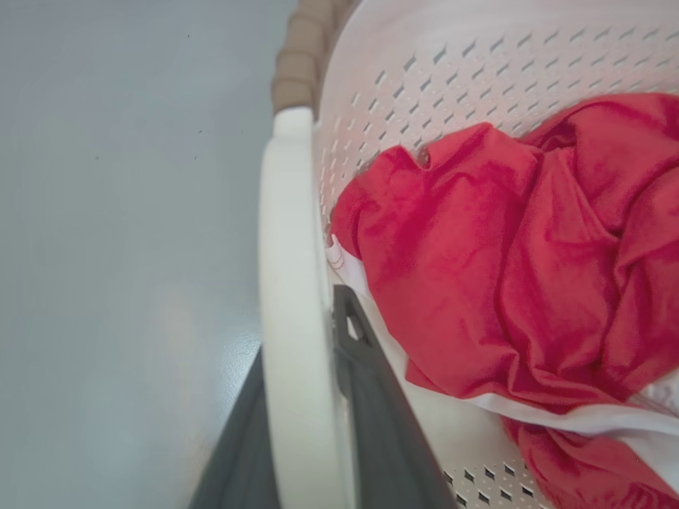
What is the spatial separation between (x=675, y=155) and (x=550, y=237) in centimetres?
7.9

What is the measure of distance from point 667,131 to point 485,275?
12.8cm

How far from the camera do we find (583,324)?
0.606 feet

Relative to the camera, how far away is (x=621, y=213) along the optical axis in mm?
192

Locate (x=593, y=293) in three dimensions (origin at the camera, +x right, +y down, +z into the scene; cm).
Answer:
(13.6, 2.1, 18.6)

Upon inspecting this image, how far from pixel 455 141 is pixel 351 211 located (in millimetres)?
78

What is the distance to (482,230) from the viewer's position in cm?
20.5

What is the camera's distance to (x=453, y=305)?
19.0 centimetres

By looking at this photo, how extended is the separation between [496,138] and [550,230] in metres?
0.061

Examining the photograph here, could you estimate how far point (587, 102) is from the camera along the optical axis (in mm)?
203

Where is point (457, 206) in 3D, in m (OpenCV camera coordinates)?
(0.067, -0.028, 0.201)

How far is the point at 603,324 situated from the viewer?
181mm

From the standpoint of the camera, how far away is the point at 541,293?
7.47 inches

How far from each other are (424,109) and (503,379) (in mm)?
152

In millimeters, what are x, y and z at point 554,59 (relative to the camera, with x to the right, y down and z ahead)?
(110, -100, 181)

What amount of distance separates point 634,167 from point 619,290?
0.068m

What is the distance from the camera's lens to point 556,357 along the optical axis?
0.188m

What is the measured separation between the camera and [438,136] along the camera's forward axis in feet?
0.685
